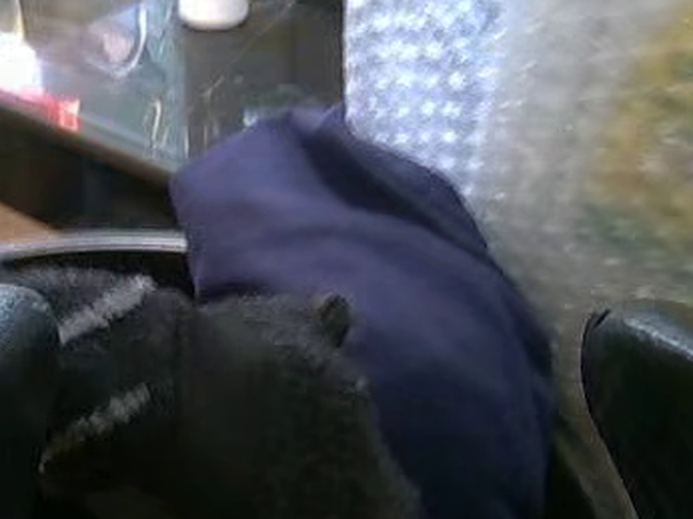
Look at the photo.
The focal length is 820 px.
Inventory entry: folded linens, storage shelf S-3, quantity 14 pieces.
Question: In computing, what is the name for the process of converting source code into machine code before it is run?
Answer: Compilation

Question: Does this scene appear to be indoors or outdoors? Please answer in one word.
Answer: Indoors

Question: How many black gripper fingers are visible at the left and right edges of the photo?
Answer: Two black gripper fingers are visible.

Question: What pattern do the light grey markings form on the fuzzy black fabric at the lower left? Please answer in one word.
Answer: Stripes

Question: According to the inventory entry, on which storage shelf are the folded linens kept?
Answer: Shelf S-3

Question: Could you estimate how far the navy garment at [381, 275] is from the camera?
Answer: 21 cm.

